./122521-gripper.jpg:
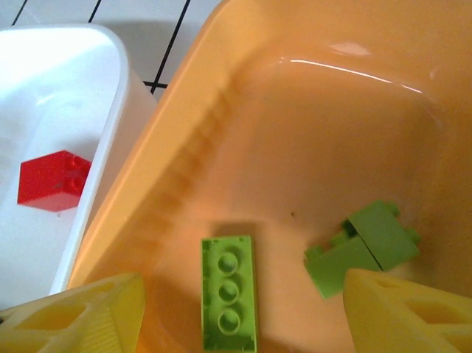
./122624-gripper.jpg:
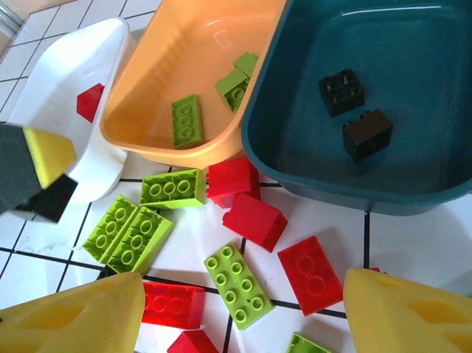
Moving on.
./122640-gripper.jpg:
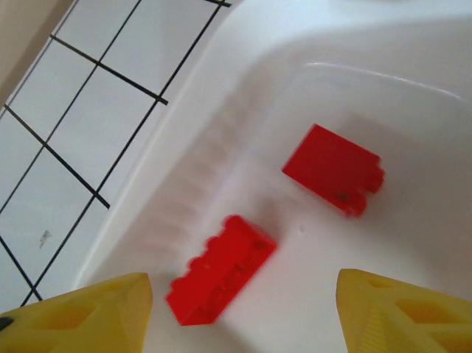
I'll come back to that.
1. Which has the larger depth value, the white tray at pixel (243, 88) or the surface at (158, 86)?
surface at (158, 86)
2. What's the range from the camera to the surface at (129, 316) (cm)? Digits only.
7.7
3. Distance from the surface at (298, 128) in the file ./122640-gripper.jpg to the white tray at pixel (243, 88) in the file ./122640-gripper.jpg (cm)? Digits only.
4.4
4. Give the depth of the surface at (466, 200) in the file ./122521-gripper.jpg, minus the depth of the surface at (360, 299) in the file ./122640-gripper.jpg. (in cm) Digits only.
6.0
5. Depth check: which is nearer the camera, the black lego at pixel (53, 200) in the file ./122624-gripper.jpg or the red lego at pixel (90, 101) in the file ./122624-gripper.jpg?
black lego
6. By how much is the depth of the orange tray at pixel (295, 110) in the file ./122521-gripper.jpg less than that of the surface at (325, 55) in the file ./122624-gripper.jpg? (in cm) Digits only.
10.2
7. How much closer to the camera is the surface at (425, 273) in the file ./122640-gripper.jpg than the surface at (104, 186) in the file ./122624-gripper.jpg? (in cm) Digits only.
17.4
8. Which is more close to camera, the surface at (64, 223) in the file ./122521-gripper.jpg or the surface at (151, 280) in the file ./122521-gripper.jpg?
surface at (151, 280) in the file ./122521-gripper.jpg
